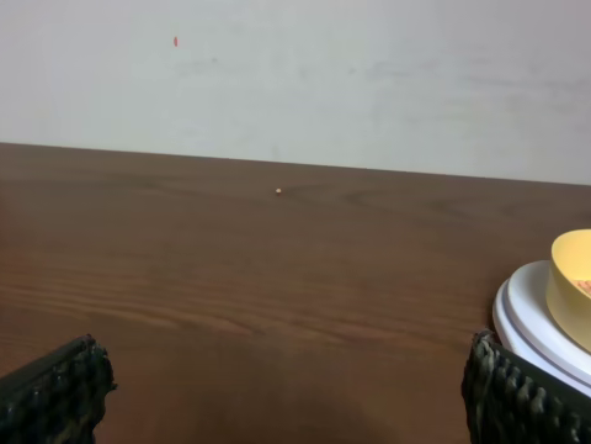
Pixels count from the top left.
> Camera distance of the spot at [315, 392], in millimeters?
Estimated at 274 millimeters.
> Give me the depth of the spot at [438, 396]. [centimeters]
About 27.7 centimeters from the camera.
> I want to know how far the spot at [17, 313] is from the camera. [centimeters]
Close to 32.0 centimeters.
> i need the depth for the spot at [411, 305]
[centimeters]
Looks like 35.6 centimeters.
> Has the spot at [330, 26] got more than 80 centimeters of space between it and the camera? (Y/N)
N
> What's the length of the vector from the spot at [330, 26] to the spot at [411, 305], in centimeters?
Around 36.6 centimeters, point to point.
